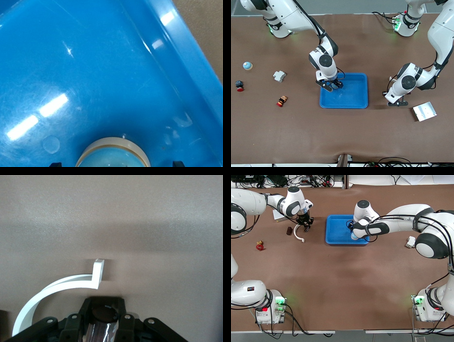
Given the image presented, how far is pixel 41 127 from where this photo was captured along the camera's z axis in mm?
166

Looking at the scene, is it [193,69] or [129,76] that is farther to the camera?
[129,76]

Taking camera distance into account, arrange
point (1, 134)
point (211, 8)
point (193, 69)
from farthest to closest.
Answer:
point (1, 134)
point (211, 8)
point (193, 69)

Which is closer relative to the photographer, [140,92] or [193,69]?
[193,69]

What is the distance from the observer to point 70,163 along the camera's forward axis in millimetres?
165

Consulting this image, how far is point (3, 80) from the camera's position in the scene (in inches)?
6.59

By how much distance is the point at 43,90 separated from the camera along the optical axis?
0.535 feet

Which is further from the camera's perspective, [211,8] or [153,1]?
[211,8]

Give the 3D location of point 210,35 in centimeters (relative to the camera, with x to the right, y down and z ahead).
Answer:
(7.8, -3.8, 14.4)

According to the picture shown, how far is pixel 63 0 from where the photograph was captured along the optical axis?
156mm

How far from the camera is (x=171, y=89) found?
0.484 feet

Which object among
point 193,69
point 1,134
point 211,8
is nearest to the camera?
point 193,69

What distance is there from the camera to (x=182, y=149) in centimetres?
14.9

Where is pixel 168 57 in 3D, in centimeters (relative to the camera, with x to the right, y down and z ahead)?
(4.1, -1.8, 13.2)

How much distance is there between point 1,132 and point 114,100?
0.342 feet

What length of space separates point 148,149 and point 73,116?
7.0 cm

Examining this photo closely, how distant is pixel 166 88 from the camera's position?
0.486ft

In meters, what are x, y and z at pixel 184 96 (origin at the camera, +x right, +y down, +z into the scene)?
(0.058, 0.010, 0.142)

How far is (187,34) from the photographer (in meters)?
0.117

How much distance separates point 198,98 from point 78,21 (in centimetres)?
10.9

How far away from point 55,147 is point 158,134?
90 mm

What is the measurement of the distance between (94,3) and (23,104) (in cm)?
10.2

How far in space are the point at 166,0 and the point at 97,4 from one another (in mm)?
57
